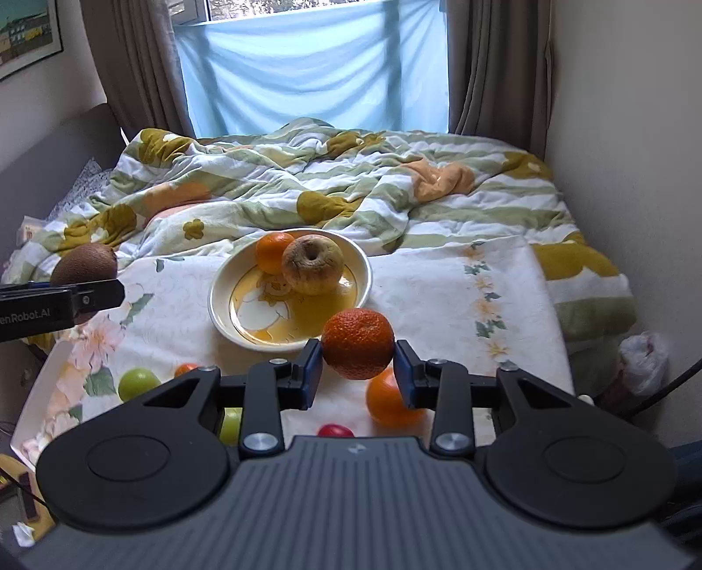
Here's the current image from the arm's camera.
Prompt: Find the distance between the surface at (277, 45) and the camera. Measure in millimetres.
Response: approx. 1222 millimetres

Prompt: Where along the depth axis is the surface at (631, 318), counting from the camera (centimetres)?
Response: approx. 44.0 centimetres

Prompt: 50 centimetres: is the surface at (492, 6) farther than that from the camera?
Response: yes

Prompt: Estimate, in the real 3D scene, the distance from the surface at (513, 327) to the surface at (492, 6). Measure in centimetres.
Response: approx. 124.1 centimetres

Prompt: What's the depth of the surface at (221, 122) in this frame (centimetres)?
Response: approx. 149.3 centimetres

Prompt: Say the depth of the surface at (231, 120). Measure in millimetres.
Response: approx. 1485 millimetres

